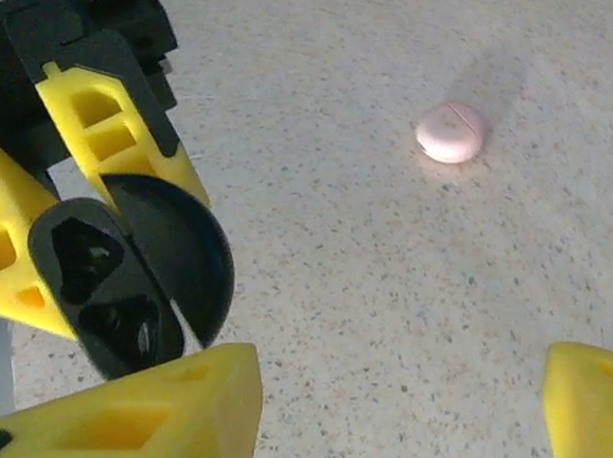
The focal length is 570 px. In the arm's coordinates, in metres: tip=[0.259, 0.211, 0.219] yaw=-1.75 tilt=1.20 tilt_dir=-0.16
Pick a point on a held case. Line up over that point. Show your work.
Held case: pixel (124, 293)
Where the gripper would land: below the image
Error right in the image: about -0.065 m
Error up in the image: about 0.029 m
Image right, in the arm's axes = (cos(yaw), sin(yaw)) = (cos(-1.75), sin(-1.75)) = (-0.178, -0.984)
Image up, in the arm's axes = (-sin(yaw), cos(yaw)) = (0.984, -0.178)
Move = error right * image right + error up * image up = -0.065 * (-0.178, -0.984) + 0.029 * (0.984, -0.178) = (0.040, 0.059) m
Goal = tip + move = (0.259, 0.211) + (0.040, 0.059) = (0.299, 0.270) m
Distance to move = sqrt(0.040^2 + 0.059^2) = 0.071 m
Already lined up (within 0.02 m)? 0.071 >= 0.02, so no
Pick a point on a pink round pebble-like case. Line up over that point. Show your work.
Pink round pebble-like case: pixel (449, 134)
Where the gripper would land: below the image
Error right in the image: about 0.026 m
Error up in the image: about 0.238 m
Image right, in the arm's axes = (cos(yaw), sin(yaw)) = (cos(-1.75), sin(-1.75)) = (-0.178, -0.984)
Image up, in the arm's axes = (-sin(yaw), cos(yaw)) = (0.984, -0.178)
Move = error right * image right + error up * image up = 0.026 * (-0.178, -0.984) + 0.238 * (0.984, -0.178) = (0.230, -0.068) m
Goal = tip + move = (0.259, 0.211) + (0.230, -0.068) = (0.489, 0.143) m
Distance to move = sqrt(0.230^2 + (-0.068)^2) = 0.240 m
Already lined up (within 0.02 m)? 0.240 >= 0.02, so no
